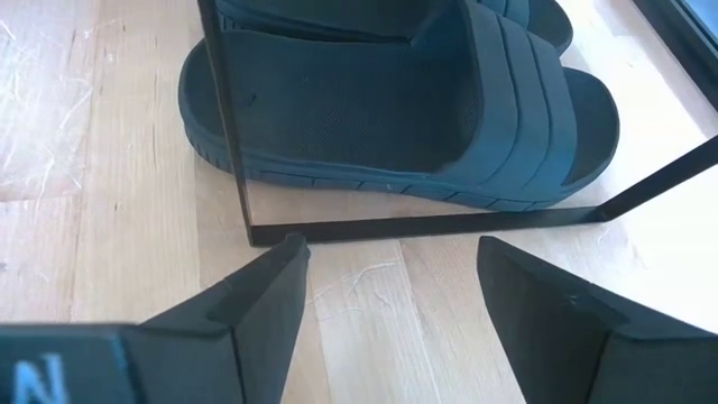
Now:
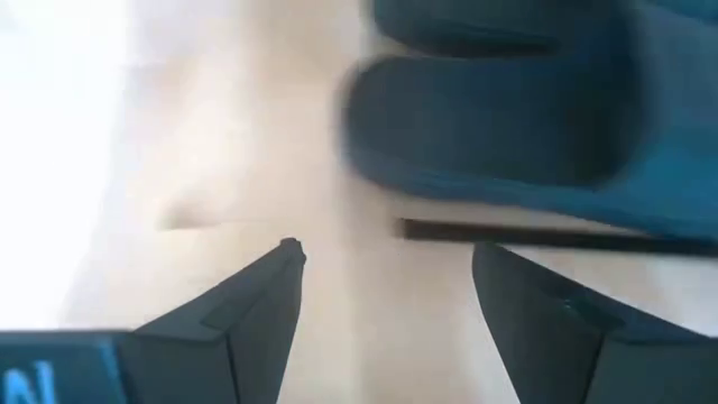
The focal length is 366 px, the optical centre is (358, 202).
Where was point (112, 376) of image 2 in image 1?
on the gripper
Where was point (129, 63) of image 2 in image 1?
out of view
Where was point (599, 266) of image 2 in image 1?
[457, 249]
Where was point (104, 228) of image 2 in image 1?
out of view
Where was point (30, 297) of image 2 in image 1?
out of view
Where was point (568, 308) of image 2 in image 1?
on the gripper
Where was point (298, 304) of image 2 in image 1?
on the gripper
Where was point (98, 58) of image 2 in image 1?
out of view
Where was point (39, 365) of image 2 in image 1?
on the gripper
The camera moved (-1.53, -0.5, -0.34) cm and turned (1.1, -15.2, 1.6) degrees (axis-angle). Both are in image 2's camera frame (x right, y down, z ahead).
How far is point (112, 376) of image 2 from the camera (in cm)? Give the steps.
Match in image 1: it moves with the camera, so can't triangulate
Depth by eye ≈ 3.7 cm
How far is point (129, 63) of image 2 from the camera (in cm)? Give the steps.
Match in image 1: out of view, so can't triangulate
Depth by eye ≈ 25.4 cm
